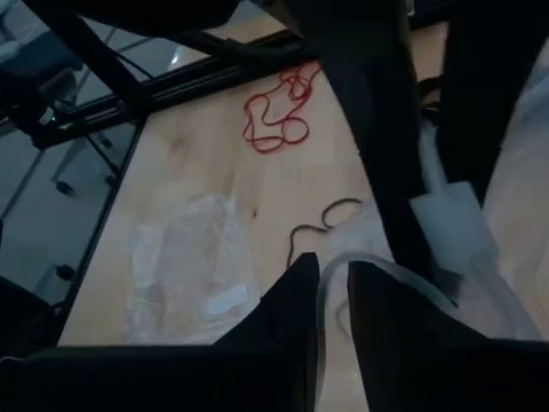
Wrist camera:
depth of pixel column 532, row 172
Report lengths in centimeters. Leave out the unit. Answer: 30.2
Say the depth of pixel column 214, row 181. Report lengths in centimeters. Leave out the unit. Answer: 47.3
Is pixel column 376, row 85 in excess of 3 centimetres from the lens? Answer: yes
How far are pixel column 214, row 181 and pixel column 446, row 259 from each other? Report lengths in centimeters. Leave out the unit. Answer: 41.4
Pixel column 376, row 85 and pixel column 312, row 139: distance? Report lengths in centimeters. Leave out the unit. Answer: 37.5
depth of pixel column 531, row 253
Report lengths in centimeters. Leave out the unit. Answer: 26.8
